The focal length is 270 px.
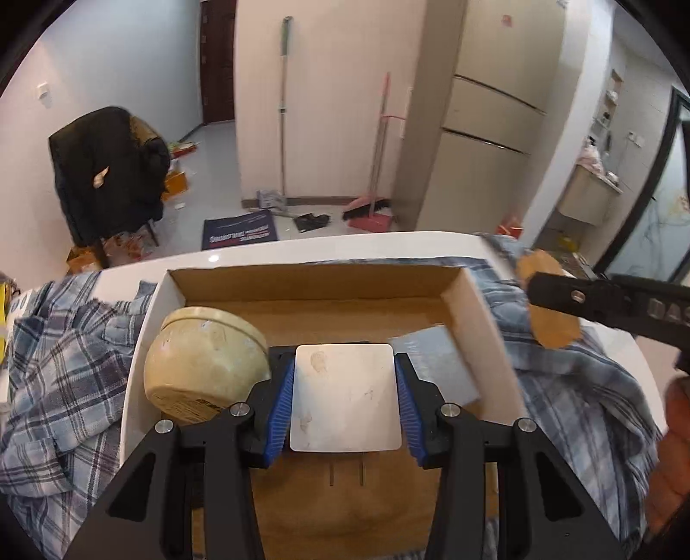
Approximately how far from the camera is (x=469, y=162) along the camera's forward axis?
98.6cm

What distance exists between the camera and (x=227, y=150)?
2260 millimetres

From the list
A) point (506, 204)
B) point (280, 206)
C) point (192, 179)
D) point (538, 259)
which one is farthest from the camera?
point (192, 179)

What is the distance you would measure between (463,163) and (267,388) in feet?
3.992

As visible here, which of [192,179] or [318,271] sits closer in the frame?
[318,271]

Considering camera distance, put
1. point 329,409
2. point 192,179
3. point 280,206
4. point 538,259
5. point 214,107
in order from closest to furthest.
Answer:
1. point 329,409
2. point 538,259
3. point 280,206
4. point 192,179
5. point 214,107

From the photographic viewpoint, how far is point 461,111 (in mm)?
805

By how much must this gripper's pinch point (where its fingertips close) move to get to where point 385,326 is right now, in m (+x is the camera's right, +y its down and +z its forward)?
(0.032, -0.007, 0.075)

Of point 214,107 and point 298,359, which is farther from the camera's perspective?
point 214,107

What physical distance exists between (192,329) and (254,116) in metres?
1.434

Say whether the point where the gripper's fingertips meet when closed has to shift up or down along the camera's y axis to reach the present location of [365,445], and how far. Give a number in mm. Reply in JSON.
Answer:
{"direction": "down", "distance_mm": 28}

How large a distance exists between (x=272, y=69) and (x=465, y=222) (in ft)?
4.188

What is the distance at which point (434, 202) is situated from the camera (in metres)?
1.153

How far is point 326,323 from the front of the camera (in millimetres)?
201

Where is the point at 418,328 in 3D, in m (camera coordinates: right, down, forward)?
(0.060, 0.030, 0.207)

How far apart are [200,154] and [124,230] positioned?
1.732 m

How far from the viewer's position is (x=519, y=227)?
4.378 ft

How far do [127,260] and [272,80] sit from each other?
4.258ft

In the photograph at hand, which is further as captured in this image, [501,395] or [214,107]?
[214,107]

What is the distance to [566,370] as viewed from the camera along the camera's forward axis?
0.559ft

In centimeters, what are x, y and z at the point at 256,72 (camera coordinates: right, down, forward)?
(-44.2, -109.5, 93.1)

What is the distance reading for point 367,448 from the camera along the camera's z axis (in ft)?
0.309

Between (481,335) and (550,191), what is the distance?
1.647 meters

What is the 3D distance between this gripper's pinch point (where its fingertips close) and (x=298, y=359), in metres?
0.029

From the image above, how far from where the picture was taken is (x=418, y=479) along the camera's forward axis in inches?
5.31

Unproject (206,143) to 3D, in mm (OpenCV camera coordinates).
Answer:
(-1606, -1715, 2431)

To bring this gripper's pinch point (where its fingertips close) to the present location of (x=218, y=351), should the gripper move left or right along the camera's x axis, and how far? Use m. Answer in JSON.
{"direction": "left", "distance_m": 0.057}
